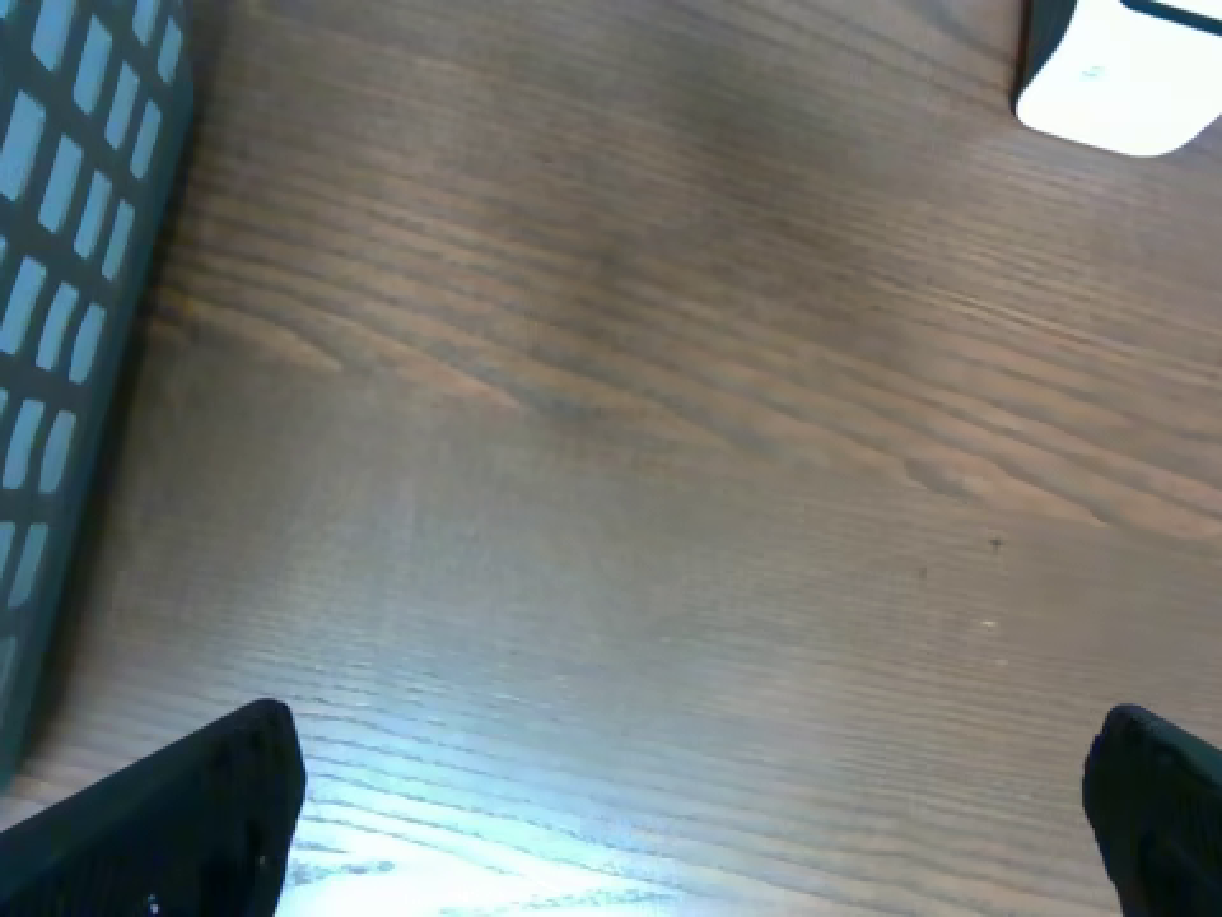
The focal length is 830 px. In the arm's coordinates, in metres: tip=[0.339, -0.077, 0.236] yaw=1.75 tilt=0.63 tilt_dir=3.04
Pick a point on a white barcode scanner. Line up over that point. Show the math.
White barcode scanner: pixel (1136, 67)
Spot straight below the gripper: (563, 630)
Error right in the image ≈ 0.236 m
Error up in the image ≈ 0.244 m
Image right, in the arm's axes = (cos(yaw), sin(yaw)) = (cos(1.75), sin(1.75)) = (-0.178, 0.984)
Image up, in the arm's axes = (-sin(yaw), cos(yaw)) = (-0.984, -0.178)
Move = error right * image right + error up * image up = 0.236 * (-0.178, 0.984) + 0.244 * (-0.984, -0.178) = (-0.282, 0.189) m
Goal = tip + move = (0.339, -0.077) + (-0.282, 0.189) = (0.057, 0.112) m
Length of the move = sqrt((-0.282)^2 + 0.189^2) = 0.339 m
Lined up to begin with (within 0.02 m)? 0.339 >= 0.02, so no
